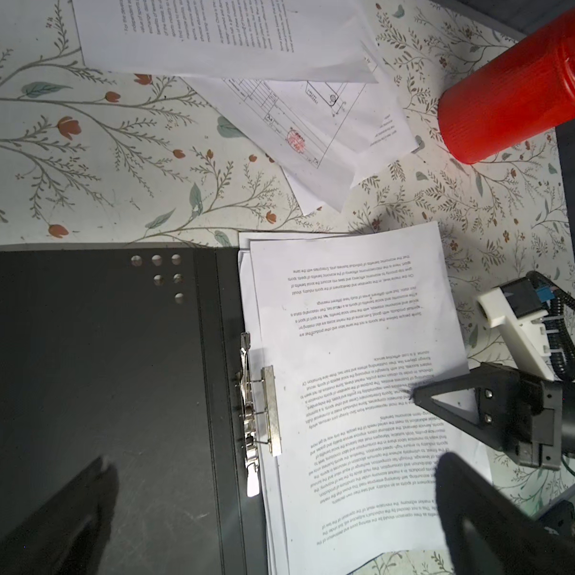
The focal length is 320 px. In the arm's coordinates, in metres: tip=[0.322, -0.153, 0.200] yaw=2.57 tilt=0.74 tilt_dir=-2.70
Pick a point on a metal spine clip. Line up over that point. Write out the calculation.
Metal spine clip: at (267, 378)
Spot straight below the gripper: (173, 389)
Error right in the picture ~ 0.074 m
Error up in the picture ~ 0.006 m
Picture right, in the arm's axes = (cos(yaw), sin(yaw)) = (cos(2.57), sin(2.57)) = (-0.841, 0.541)
Picture up, in the arm's axes = (-sin(yaw), cos(yaw)) = (-0.541, -0.841)
Move = error right * picture right + error up * picture up = 0.074 * (-0.841, 0.541) + 0.006 * (-0.541, -0.841) = (-0.065, 0.035) m
Target = tip + move = (0.322, -0.153) + (-0.065, 0.035) = (0.257, -0.118) m
Distance to move = sqrt((-0.065)**2 + 0.035**2) = 0.074 m
Lined up before moving (within 0.02 m)? 0.074 >= 0.02, so no
